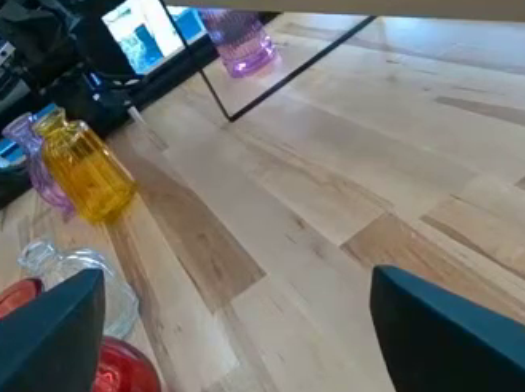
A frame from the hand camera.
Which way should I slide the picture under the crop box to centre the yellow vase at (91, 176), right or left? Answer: right
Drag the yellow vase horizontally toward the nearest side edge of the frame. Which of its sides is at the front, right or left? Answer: left
